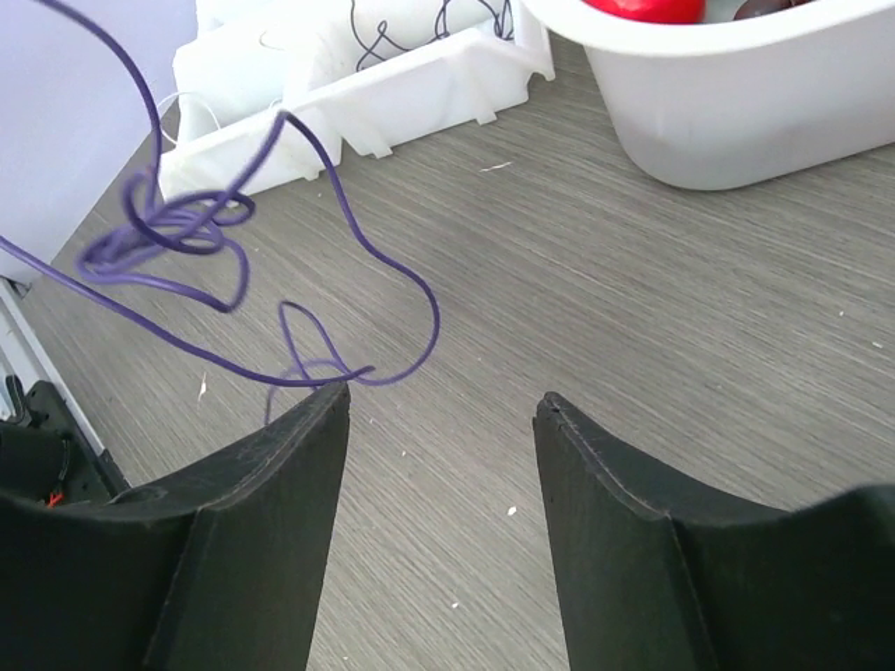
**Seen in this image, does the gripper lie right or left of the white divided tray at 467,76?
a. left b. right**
a

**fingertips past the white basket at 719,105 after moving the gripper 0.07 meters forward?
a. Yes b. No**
b

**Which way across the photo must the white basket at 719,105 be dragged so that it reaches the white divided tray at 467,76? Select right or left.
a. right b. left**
b

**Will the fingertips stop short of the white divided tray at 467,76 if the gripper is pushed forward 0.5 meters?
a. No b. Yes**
a

